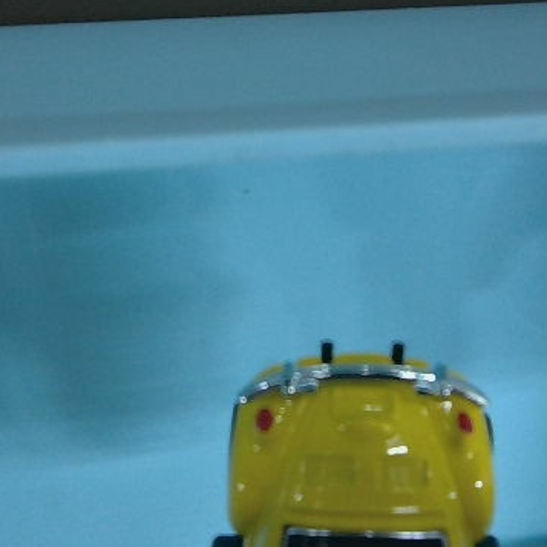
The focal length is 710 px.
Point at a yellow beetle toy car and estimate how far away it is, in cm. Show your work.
Position in the image: (360, 454)
Edges: (232, 448), (492, 448)
Apparent size = 492 - 232 = 260 px
True size: about 4.3 cm
Depth = focal length * true size / apparent size = 710 * 4.3 / 260 = 11.7 cm
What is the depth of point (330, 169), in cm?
19.9
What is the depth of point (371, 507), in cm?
10.4
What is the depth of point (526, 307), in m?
0.23
